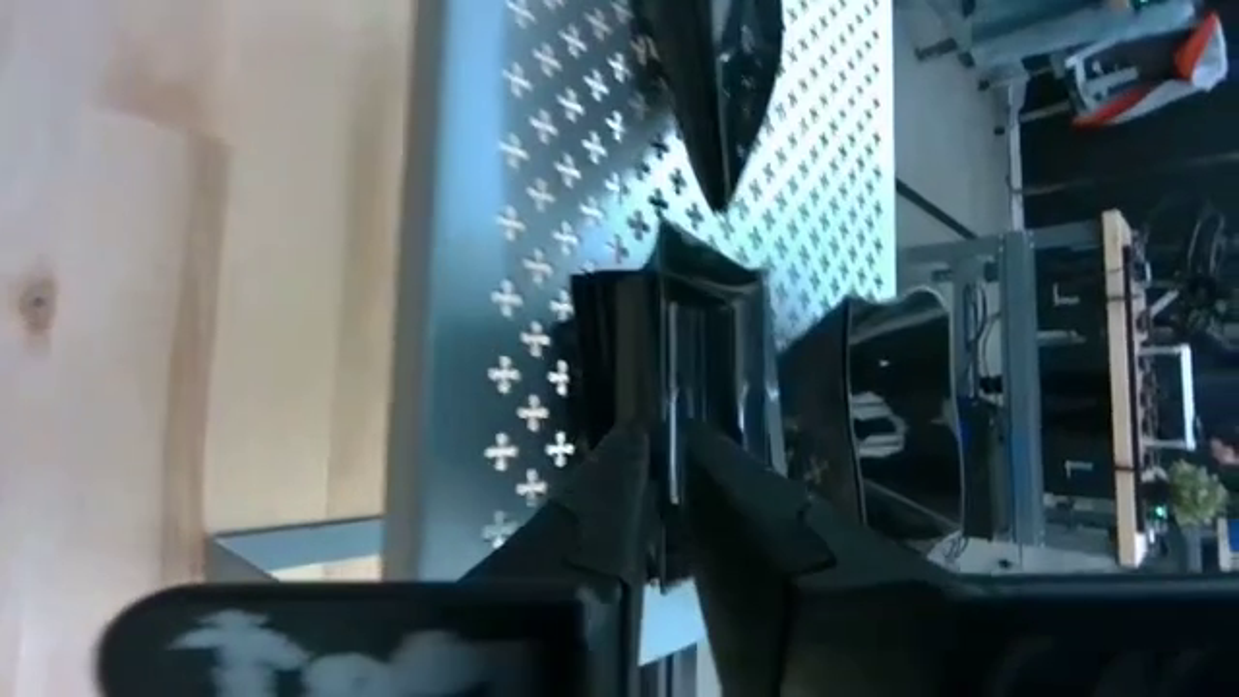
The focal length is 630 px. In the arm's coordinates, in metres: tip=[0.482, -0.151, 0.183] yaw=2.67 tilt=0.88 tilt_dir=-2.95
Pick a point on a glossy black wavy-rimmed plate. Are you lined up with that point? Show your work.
Glossy black wavy-rimmed plate: pixel (676, 368)
Where the gripper would land if lowered vertically: (539, 451)
Offset right in the picture ≈ 0.017 m
Offset up in the picture ≈ 0.018 m
Picture right, in the arm's axes = (cos(yaw), sin(yaw)) = (cos(2.67), sin(2.67)) = (-0.891, 0.454)
Picture up, in the arm's axes = (-sin(yaw), cos(yaw)) = (-0.454, -0.891)
Move = offset right × picture right + offset up × picture up = 0.017 × (-0.891, 0.454) + 0.018 × (-0.454, -0.891) = (-0.023, -0.008) m
New position = tip + move = (0.482, -0.151) + (-0.023, -0.008) = (0.459, -0.159) m
Length of the move = √((-0.023)² + (-0.008)²) = 0.024 m
Lined up (within 0.02 m)? 0.024 ≥ 0.02, so no
